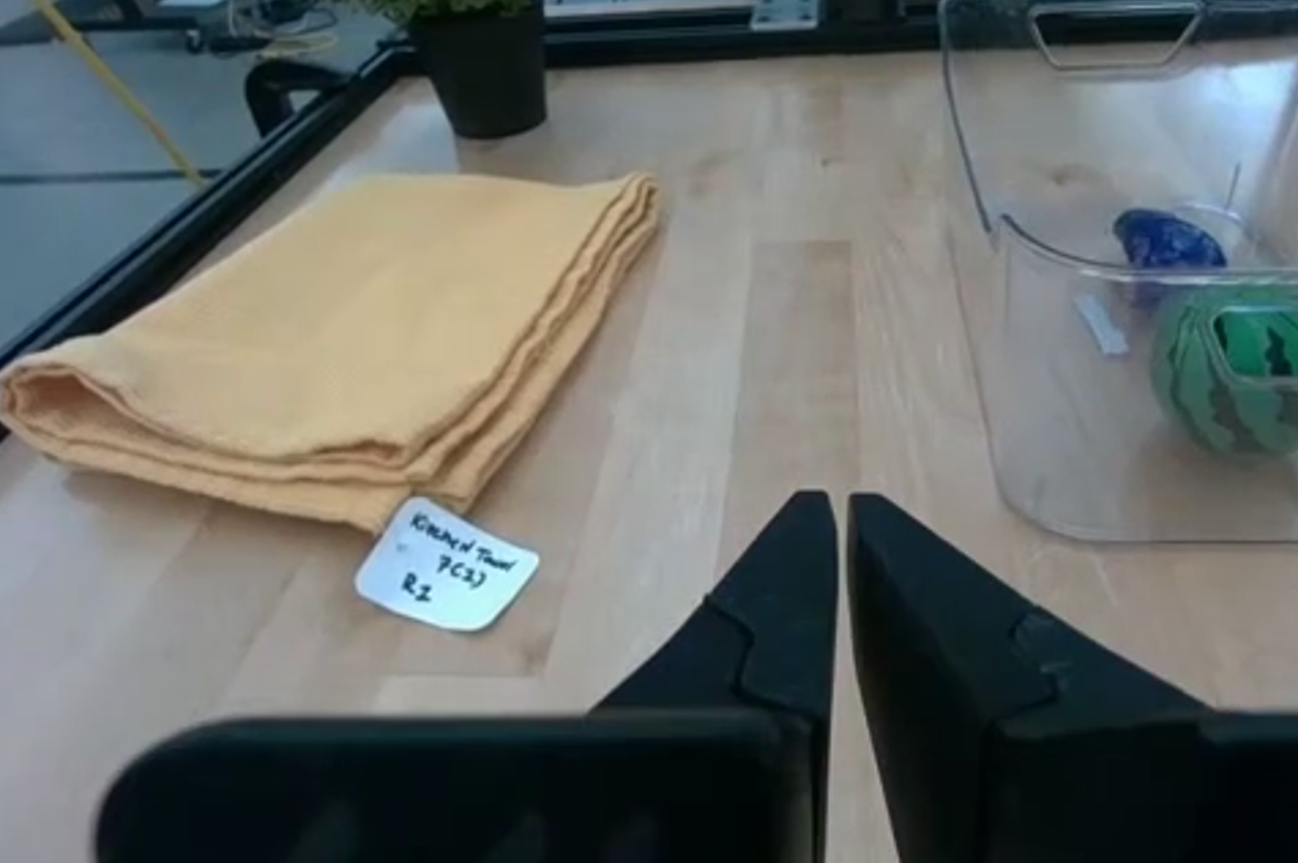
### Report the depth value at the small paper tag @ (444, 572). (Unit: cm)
Roughly 28.6 centimeters.

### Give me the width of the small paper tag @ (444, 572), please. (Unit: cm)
The small paper tag @ (444, 572): about 3.4 centimeters.

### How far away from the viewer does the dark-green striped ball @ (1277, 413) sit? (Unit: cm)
It's roughly 24.2 centimeters from the lens.

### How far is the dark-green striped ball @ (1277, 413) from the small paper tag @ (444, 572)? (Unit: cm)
I get 25.5 centimeters.

